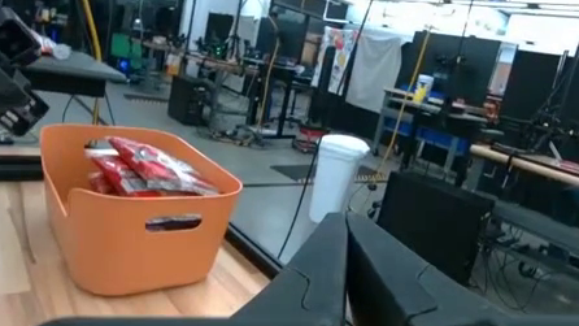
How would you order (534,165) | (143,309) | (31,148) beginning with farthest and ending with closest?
(534,165)
(31,148)
(143,309)

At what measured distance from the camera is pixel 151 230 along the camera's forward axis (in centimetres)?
42.7

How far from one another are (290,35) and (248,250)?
452.3cm

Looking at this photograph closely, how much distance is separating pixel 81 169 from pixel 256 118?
4.596m

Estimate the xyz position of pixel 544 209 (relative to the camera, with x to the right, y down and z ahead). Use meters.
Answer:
(1.557, 0.284, 2.484)

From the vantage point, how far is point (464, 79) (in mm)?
2773

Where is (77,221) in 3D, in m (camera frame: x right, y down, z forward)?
(-0.203, 0.056, 0.411)

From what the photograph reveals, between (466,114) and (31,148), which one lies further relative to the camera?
(466,114)

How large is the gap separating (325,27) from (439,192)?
308.1 cm

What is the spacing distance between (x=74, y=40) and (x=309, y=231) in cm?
210.3

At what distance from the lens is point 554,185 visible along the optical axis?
2386 millimetres

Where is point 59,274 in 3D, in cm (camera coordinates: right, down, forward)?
(-25.1, 12.1, 46.9)

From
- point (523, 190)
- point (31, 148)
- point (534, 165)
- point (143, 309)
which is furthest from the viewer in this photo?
point (523, 190)

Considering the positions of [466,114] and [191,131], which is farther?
[191,131]

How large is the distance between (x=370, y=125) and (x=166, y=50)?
8.666 feet

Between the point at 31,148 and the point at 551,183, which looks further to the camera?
the point at 551,183

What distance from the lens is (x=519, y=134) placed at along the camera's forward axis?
263.5cm

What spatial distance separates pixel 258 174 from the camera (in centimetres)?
402.8

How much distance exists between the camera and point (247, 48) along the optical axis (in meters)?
4.908

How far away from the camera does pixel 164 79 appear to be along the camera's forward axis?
5356mm

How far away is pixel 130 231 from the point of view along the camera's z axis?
16.39 inches

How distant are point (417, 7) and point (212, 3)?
97.82 inches

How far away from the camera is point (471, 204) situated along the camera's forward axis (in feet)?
7.639
